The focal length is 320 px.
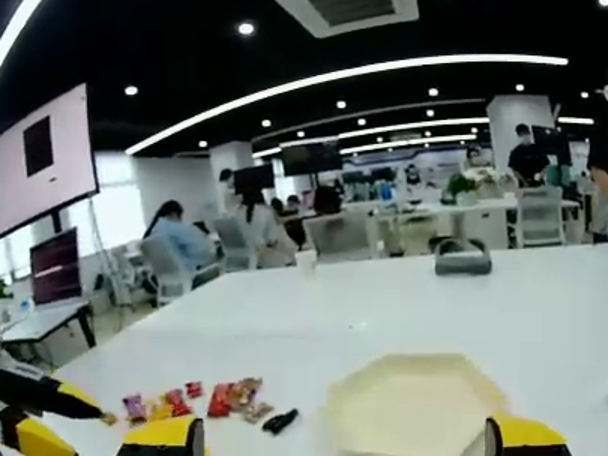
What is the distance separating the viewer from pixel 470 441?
0.22m

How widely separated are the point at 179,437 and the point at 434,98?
599.1cm

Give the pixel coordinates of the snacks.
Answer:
(182, 401)

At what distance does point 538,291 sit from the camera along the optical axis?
0.57m

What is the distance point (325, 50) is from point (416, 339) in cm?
373.3

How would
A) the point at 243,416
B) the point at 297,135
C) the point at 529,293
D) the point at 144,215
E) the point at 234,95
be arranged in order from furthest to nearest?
the point at 297,135, the point at 144,215, the point at 234,95, the point at 529,293, the point at 243,416

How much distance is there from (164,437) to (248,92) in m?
4.68

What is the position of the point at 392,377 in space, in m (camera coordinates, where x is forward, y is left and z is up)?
(0.398, -0.122, -0.208)

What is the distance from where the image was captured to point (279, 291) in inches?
38.40

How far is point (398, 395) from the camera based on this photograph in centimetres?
35.7

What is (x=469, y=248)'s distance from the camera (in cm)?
84.1

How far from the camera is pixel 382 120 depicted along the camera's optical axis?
214.27 inches

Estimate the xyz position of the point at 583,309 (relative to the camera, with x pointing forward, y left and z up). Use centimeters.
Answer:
(43.3, -54.6, -14.1)

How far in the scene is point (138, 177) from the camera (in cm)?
537.9

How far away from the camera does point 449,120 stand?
5.15 metres

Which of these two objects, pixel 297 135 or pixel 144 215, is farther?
pixel 297 135

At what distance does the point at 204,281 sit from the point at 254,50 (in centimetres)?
264.2

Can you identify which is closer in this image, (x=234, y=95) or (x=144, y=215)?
(x=234, y=95)

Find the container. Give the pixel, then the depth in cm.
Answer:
[412,410], 32.0 cm
